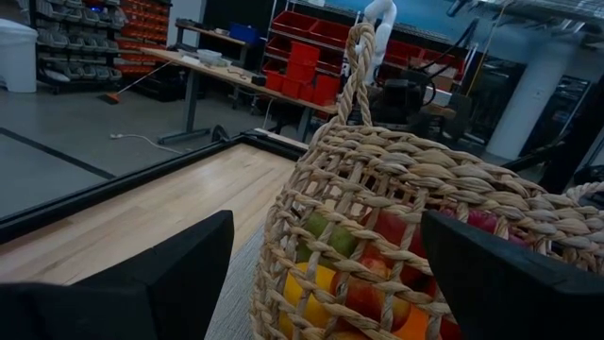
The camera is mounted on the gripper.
Query: What's the hand-relative offset to the red apple near [365, 297]?
a: right 24 mm, up 70 mm, forward 41 mm
b: left 24 mm, up 70 mm, forward 41 mm
c: right 24 mm, down 70 mm, forward 41 mm
d: left 24 mm, down 70 mm, forward 41 mm
Result: c
Query: What's the hand-relative offset to the pear?
a: right 13 mm, down 48 mm, forward 65 mm
b: right 13 mm, up 48 mm, forward 65 mm
Result: a
Query: How deep is the basket near [372, 171] relative to the fingertips, in the gripper's pointing direction?
a: 90 mm
b: 57 mm
Result: a
